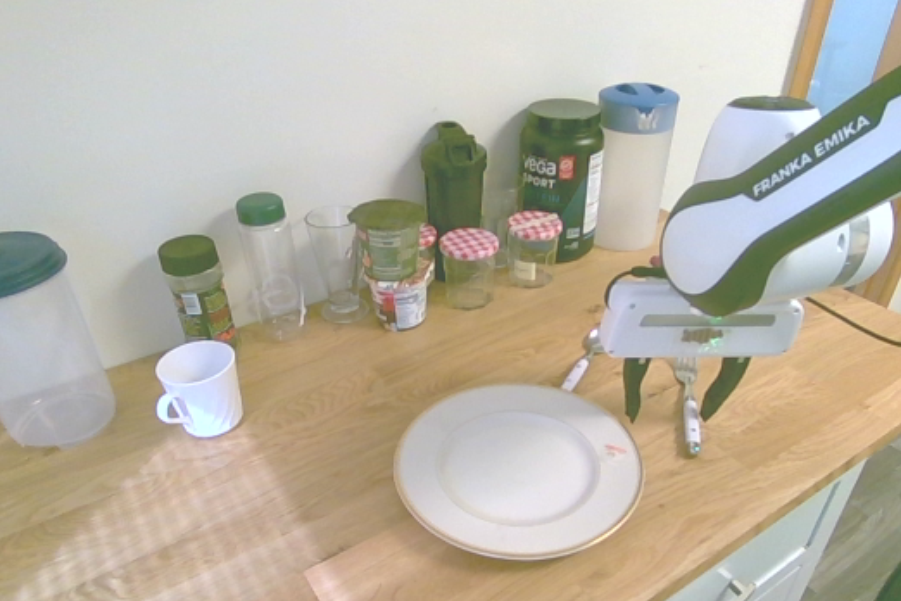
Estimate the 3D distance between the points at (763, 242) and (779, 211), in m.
0.022
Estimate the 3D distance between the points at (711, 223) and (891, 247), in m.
0.154
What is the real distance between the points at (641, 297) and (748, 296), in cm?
17.4
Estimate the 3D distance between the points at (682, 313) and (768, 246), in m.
0.219
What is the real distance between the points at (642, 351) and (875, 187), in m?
0.317
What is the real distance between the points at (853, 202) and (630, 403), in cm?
36.9
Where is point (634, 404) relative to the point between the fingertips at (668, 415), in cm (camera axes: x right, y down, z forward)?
-4.6, -1.3, -2.8
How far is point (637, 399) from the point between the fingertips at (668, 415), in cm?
5.7
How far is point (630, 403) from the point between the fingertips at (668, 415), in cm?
6.0
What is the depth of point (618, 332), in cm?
66.7
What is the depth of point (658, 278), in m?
0.646
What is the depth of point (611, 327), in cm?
66.3
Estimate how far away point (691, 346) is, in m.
0.682
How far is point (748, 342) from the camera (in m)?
0.683
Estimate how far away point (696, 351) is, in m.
0.686
